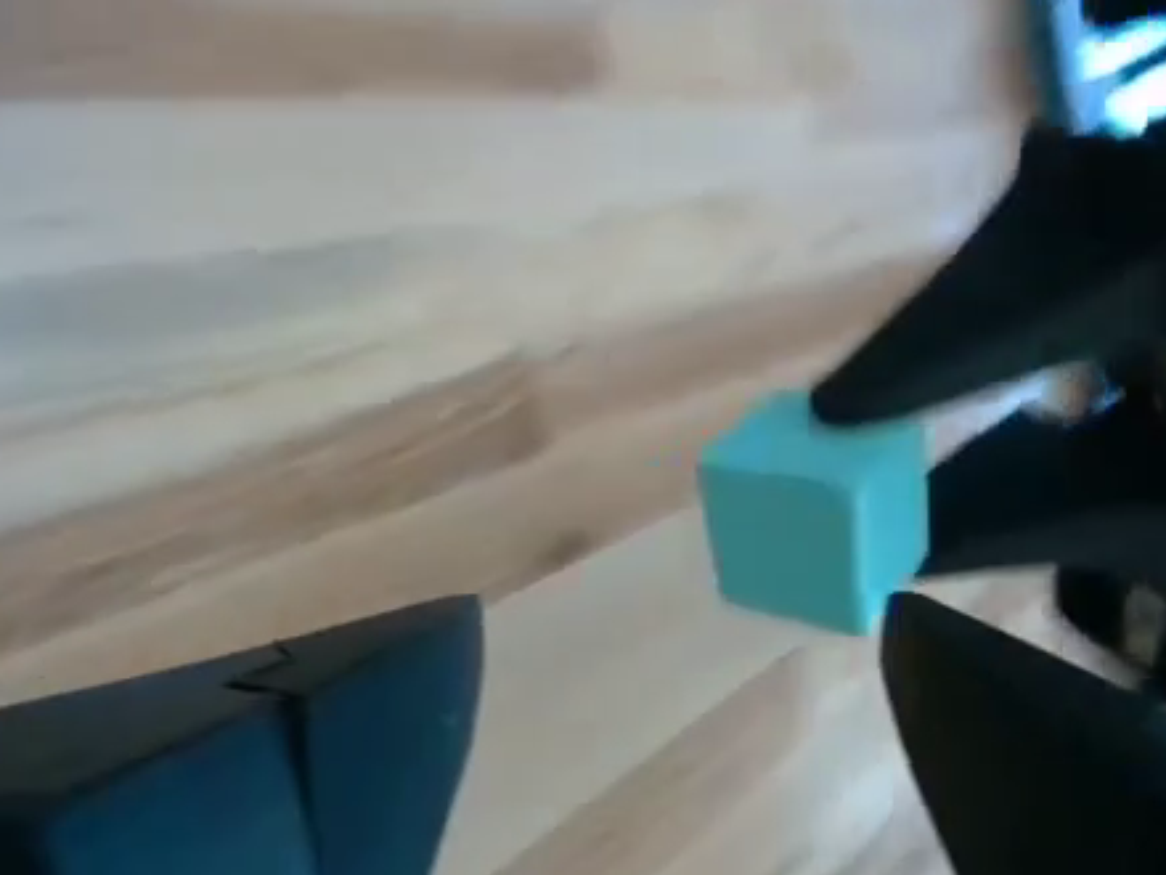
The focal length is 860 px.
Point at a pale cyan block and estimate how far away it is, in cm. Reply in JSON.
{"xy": [812, 486], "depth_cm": 14.4}
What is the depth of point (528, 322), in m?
0.326
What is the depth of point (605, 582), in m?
0.347
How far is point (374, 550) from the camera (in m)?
0.277
